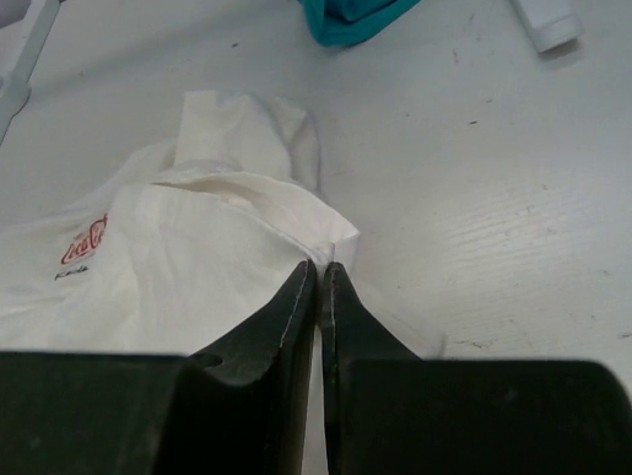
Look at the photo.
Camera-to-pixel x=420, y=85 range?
around 0.378 m

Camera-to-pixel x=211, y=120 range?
around 0.393 m

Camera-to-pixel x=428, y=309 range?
around 0.301 m

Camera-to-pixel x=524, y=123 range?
around 0.330 m

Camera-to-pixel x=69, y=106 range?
around 0.546 m

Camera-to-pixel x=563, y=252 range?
around 0.284 m

